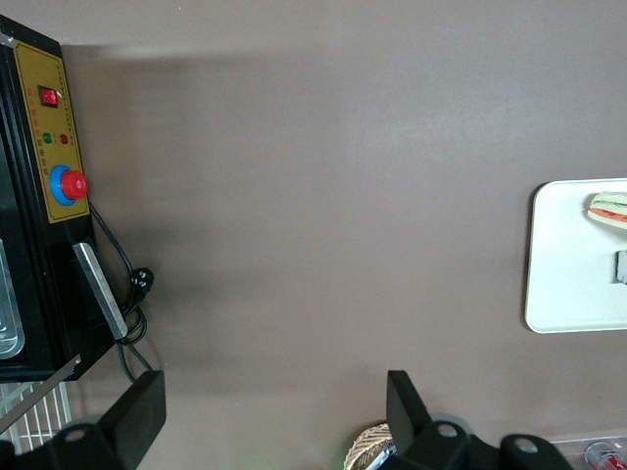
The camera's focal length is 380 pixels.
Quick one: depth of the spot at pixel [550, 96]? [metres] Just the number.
0.577
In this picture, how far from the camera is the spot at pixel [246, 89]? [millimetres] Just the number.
569
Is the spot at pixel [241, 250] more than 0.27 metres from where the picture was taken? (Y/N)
Y.
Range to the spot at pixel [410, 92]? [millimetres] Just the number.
573
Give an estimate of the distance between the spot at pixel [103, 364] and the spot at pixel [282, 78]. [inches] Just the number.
22.3
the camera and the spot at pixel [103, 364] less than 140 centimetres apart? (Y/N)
Y.
